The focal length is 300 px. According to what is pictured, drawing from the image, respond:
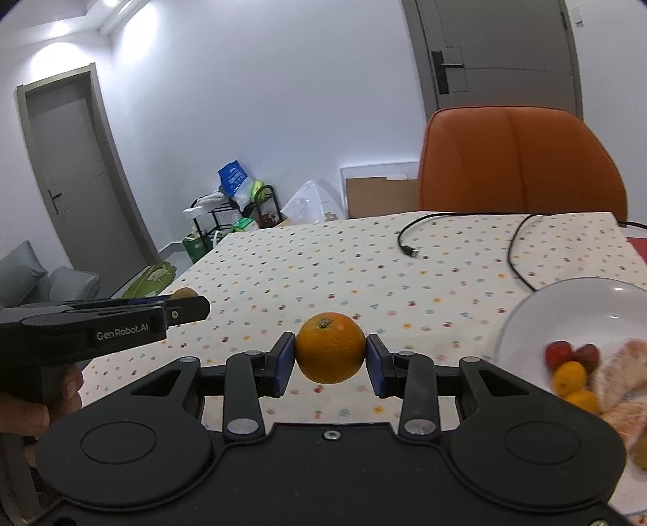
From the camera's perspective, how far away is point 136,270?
2.431 m

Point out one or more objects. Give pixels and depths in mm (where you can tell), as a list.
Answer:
- kiwi (184,292)
- white bowl (566,304): 196 mm

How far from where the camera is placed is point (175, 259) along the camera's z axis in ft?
8.315

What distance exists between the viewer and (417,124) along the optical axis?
4.628 ft

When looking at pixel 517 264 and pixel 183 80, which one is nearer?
pixel 517 264

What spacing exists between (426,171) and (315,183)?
1252 millimetres

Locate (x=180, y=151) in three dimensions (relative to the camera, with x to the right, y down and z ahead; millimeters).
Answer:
(-1167, -896, 1995)

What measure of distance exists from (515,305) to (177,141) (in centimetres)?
240.2

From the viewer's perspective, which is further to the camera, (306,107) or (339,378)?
(306,107)

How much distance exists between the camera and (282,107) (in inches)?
62.56

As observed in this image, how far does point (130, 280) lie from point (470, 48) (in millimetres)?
3107

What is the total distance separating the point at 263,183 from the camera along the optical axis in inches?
71.24

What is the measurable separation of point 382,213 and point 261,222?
0.755 m

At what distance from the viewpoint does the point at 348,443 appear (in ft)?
0.173

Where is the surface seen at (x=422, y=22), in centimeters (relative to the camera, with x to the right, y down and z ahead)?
(44.5, -121.1, 107.3)

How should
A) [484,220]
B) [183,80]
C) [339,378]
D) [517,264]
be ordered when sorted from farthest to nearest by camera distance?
1. [183,80]
2. [484,220]
3. [517,264]
4. [339,378]

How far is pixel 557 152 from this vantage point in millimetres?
444

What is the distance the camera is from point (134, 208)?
2.236 m
